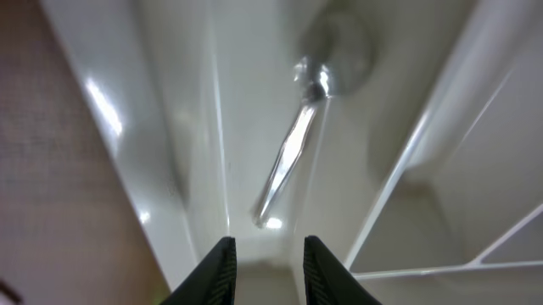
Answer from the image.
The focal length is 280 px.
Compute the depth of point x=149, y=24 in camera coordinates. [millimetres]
100 millimeters
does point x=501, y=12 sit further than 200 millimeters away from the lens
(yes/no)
No
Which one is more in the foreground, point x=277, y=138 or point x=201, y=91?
Point x=201, y=91
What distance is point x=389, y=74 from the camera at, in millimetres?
122 millimeters
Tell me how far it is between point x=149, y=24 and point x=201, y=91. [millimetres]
31 millimeters
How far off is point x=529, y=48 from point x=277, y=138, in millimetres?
114 millimeters
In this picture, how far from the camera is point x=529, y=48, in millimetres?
114 millimeters
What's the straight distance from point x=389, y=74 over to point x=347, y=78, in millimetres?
20 millimeters
